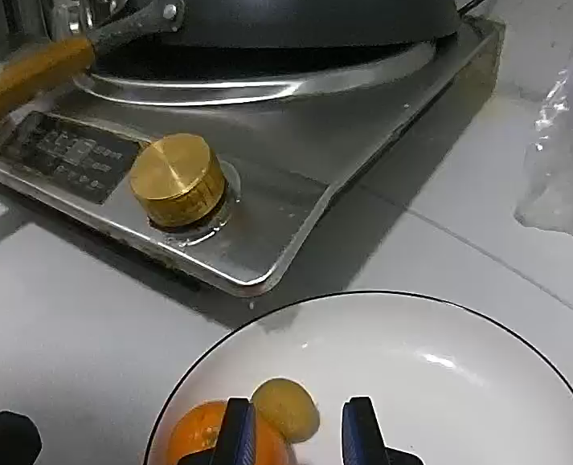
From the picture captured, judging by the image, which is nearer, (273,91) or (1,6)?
(273,91)

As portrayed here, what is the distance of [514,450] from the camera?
0.177 meters

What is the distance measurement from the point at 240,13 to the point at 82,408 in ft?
0.833

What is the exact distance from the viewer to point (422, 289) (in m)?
0.271

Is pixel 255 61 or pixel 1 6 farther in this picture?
pixel 1 6

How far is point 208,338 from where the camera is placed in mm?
249

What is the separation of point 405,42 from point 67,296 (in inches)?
11.06

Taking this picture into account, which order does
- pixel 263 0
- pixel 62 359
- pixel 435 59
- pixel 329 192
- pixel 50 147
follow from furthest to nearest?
pixel 435 59, pixel 263 0, pixel 50 147, pixel 62 359, pixel 329 192

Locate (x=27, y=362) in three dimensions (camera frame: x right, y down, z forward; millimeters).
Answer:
(-143, 68, 238)

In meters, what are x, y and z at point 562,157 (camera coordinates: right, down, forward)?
(0.172, -0.051, 0.274)

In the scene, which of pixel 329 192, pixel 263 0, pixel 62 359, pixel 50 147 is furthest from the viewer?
pixel 263 0

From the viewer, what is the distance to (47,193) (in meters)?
0.253

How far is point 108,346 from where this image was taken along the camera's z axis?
0.246 m

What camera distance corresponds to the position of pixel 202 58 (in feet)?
1.005

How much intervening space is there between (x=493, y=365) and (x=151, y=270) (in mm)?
199

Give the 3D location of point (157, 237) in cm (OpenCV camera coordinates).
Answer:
(-5.7, 0.2, 21.2)

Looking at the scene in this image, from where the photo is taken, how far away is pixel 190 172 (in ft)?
0.650

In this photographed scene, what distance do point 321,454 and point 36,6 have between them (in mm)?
967

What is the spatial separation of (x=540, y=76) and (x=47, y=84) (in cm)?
47.6

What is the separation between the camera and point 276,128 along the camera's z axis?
256 millimetres

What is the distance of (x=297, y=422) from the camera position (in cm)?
18.3

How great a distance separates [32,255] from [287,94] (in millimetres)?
200

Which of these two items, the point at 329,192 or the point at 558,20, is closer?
the point at 329,192
